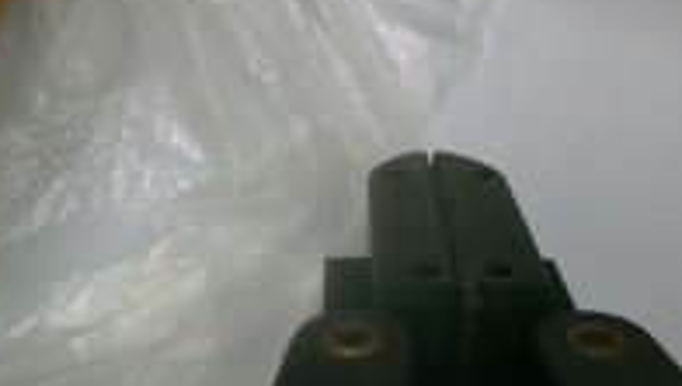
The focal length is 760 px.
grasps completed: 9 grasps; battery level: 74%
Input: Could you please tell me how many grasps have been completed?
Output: 9 grasps
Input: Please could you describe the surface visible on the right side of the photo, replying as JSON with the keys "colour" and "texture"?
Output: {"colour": "white or pale grey", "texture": "smooth"}
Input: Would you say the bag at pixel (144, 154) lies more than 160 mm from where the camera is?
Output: no
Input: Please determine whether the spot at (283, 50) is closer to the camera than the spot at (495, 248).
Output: no
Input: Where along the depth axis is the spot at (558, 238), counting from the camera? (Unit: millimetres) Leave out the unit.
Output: 117
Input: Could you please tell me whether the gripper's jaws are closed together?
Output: Yes, they are.
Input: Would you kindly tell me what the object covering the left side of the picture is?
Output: It is a crinkled sheet or bag of clear plastic.
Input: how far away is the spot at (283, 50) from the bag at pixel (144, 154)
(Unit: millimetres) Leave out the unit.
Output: 30
